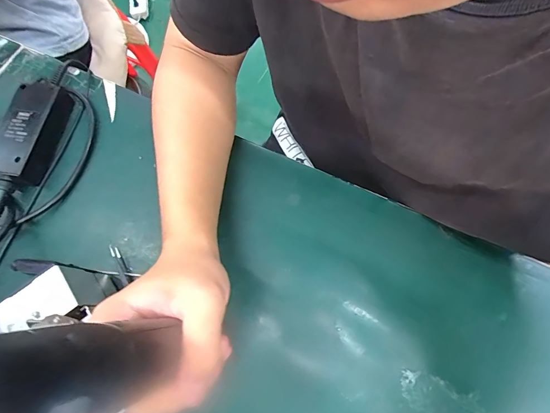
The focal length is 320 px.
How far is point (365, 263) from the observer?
1.071ft

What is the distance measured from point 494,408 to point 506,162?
0.216m

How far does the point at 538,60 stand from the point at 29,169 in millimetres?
442

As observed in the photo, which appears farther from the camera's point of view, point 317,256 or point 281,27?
point 317,256

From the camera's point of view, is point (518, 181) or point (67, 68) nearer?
point (518, 181)

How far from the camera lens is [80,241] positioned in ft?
1.121

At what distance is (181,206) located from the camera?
0.265m

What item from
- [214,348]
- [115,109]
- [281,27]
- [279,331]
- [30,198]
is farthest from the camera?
[115,109]

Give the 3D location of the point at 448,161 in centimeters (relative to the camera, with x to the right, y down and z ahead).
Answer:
(12.6, -3.3, 23.4)

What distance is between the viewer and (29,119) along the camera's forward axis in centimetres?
35.8

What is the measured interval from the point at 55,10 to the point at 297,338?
2.592ft

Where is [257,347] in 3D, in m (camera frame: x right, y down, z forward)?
(-0.016, 0.131, 0.305)

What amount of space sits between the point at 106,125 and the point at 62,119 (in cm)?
5.2

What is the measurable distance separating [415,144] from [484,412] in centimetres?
23.1

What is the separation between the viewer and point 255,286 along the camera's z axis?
1.066 feet

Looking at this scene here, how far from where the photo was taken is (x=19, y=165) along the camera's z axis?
0.341 meters

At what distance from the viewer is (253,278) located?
327 mm

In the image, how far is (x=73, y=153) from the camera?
1.219 ft

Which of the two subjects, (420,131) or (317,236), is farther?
(317,236)

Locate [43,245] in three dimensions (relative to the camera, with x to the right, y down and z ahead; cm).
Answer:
(-24.0, 4.0, 33.9)

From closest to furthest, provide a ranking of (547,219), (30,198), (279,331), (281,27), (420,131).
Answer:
(547,219) → (420,131) → (281,27) → (279,331) → (30,198)

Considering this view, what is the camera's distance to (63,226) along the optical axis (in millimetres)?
345

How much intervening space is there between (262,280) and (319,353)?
0.085m
